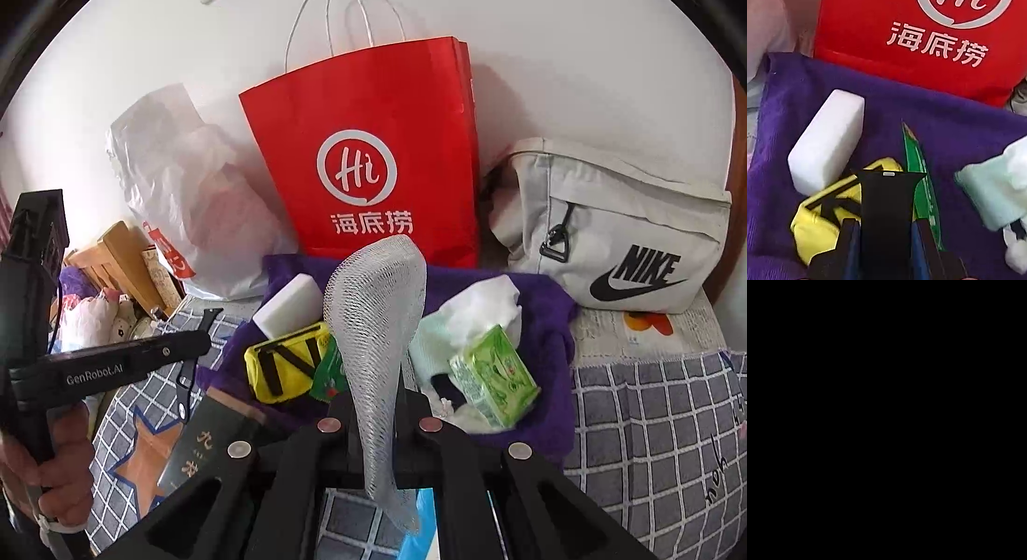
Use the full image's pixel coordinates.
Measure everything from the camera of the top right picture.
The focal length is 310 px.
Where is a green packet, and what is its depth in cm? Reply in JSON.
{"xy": [925, 197], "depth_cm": 24.6}
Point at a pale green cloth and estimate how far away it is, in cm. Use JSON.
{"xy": [994, 197], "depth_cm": 27.8}
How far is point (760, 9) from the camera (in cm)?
21.9
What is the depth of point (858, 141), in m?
0.294
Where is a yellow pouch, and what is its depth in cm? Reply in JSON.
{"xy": [822, 227], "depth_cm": 19.5}
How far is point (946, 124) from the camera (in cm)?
33.3
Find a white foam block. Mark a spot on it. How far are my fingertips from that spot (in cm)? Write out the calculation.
Where the fingertips would meet: pixel (884, 230), depth: about 13.1 cm
White foam block: pixel (828, 147), depth: about 22.5 cm
Forward = object depth - fingertip depth = 22.5 - 13.1 = 9.4 cm
Right of the fingertips: about -4.1 cm
Down from the fingertips: about -3.6 cm
Total distance = sqrt(forward^2 + right^2 + down^2) = sqrt(9.4^2 + (-4.1)^2 + (-3.6)^2) = 10.9 cm
